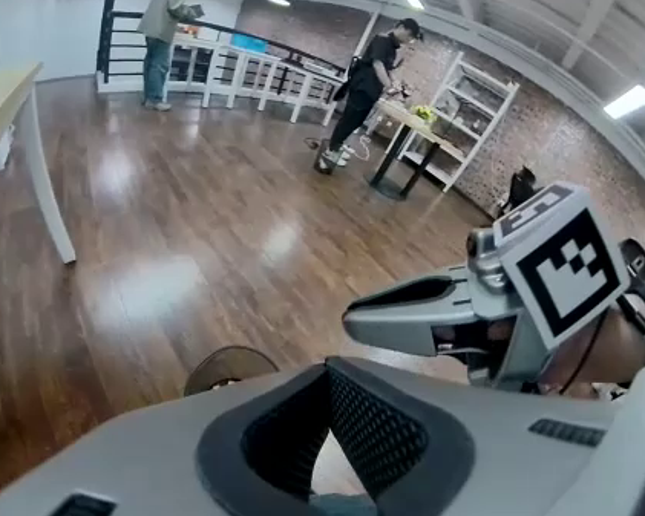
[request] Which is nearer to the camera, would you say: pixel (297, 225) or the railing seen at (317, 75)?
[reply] pixel (297, 225)
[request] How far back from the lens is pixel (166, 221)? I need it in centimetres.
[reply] 102.9 centimetres
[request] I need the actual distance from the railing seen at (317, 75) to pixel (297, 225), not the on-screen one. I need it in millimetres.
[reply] 2441 millimetres
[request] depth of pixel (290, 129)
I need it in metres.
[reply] 2.617 metres
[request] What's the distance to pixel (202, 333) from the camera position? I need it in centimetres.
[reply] 77.8 centimetres
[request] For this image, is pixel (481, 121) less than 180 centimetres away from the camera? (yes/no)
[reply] no
